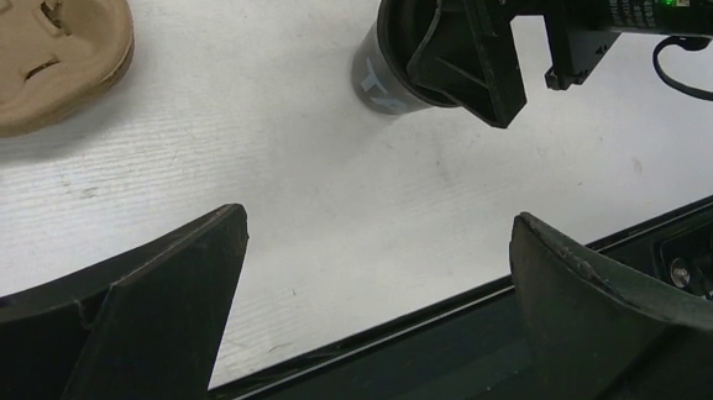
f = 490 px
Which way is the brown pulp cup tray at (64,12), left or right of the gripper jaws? left
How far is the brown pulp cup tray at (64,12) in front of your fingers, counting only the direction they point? approx. 15.7 cm
